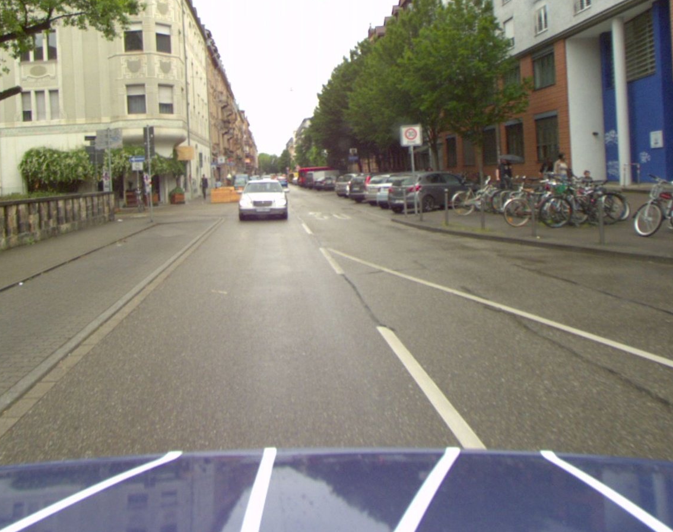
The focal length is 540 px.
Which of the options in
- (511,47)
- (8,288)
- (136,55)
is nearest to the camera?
(8,288)

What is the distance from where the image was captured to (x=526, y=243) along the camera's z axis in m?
12.1

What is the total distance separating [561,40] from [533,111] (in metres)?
4.36

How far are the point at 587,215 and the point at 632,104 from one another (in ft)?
43.4

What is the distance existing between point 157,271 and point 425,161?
145 ft

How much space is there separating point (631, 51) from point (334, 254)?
67.8 ft

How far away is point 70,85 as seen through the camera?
2921 centimetres

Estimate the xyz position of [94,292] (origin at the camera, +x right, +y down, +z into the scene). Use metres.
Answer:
(-3.68, 0.40, 7.89)

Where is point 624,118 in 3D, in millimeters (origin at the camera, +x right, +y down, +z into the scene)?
(11384, -6025, 22680)

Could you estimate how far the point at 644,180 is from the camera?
74.8 feet

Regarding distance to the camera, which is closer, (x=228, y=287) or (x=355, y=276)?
(x=228, y=287)

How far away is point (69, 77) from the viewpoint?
29135 mm

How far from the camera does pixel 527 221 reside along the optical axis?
13.4 metres

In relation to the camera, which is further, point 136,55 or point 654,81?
point 136,55

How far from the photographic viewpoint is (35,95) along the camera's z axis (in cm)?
2909

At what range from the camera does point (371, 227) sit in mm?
17311

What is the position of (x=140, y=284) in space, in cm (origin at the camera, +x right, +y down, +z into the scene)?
(-316, 30, 841)

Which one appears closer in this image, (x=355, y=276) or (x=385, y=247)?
(x=355, y=276)

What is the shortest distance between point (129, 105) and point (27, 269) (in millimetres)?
22787

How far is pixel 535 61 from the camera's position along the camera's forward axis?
2840cm

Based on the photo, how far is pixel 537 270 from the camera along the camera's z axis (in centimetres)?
962

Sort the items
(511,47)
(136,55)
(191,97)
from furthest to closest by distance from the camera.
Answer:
(191,97) > (136,55) > (511,47)

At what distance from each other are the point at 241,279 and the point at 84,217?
9.90 m
